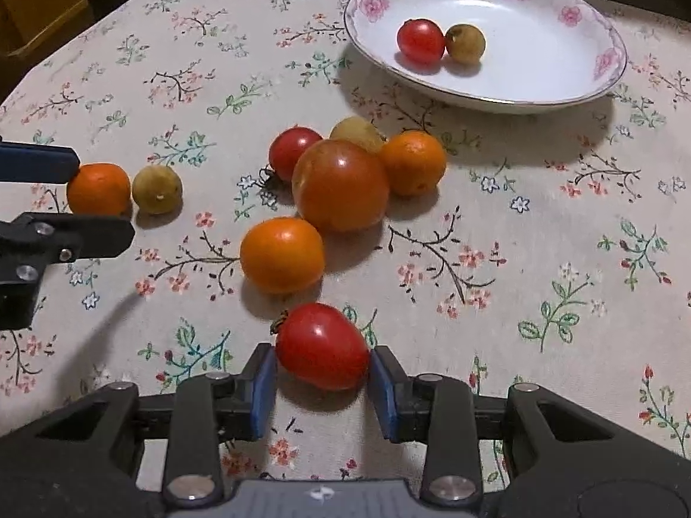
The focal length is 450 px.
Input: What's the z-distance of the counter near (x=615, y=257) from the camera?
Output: 6.7 inches
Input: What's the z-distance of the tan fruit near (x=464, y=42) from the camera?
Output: 8.9 inches
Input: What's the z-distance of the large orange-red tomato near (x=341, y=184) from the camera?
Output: 6.7 inches
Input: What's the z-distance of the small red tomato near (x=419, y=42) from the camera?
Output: 9.2 inches
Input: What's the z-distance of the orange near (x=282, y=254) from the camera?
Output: 6.6 inches
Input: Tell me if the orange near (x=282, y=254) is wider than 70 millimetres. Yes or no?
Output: no
